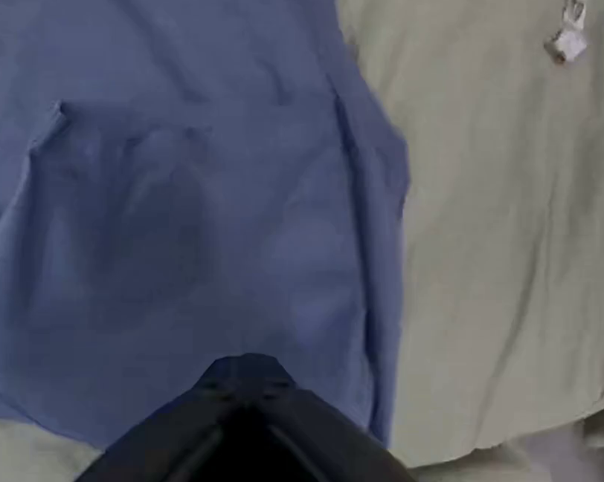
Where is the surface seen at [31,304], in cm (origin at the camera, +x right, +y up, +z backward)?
(-12.5, -3.4, -17.1)

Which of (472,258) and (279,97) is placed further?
(279,97)

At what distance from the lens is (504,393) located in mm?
168

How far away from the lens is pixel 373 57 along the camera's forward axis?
0.241 meters

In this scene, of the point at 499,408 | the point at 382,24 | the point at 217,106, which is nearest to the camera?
the point at 499,408

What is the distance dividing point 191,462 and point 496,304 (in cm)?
15.7

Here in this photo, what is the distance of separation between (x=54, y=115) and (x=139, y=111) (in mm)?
55

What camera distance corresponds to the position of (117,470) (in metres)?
0.063

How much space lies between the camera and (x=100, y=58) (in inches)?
9.37

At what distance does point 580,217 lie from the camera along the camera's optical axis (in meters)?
0.199

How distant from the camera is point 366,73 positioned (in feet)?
0.773

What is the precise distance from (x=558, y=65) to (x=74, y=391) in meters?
0.345

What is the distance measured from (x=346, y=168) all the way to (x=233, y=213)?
6.0 cm

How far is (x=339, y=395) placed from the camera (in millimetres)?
167

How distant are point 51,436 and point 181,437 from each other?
135mm

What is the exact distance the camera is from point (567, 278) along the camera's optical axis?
187 mm

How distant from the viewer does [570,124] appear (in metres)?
0.224

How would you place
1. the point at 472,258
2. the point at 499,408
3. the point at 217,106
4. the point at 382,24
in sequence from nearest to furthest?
the point at 499,408
the point at 472,258
the point at 217,106
the point at 382,24

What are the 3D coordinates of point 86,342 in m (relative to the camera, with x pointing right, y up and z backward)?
(-0.094, -0.048, -0.170)

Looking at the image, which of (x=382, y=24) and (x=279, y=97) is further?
(x=382, y=24)

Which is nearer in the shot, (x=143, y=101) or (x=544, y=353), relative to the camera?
(x=544, y=353)

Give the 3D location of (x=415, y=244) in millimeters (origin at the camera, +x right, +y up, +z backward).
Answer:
(53, -2, -194)

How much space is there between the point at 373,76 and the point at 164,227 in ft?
0.485
